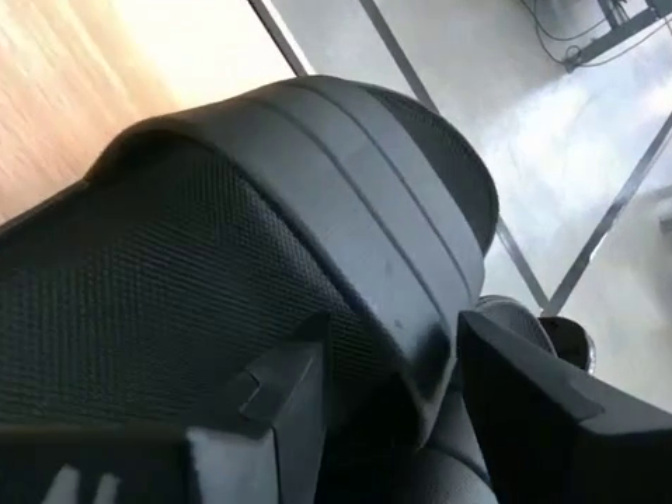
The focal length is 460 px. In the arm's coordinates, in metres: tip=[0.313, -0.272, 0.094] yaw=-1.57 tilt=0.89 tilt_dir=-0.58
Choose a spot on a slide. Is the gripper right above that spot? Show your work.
Slide: at (223, 266)
Going straight down, the gripper lands at: (402, 330)
Error right in the picture: about -0.042 m
Error up in the picture: about 0.010 m
Picture right, in the arm's axes = (cos(yaw), sin(yaw)) = (cos(-1.57), sin(-1.57)) = (0.001, -1.000)
Picture up, in the arm's axes = (-sin(yaw), cos(yaw)) = (1.000, 0.001)
Move = error right * picture right + error up * picture up = -0.042 * (0.001, -1.000) + 0.010 * (1.000, 0.001) = (0.010, 0.042) m
Target = tip + move = (0.313, -0.272) + (0.010, 0.042) = (0.323, -0.230) m
Length of the move = sqrt(0.010^2 + 0.042^2) = 0.043 m
Lined up (within 0.02 m)? 0.043 >= 0.02, so no
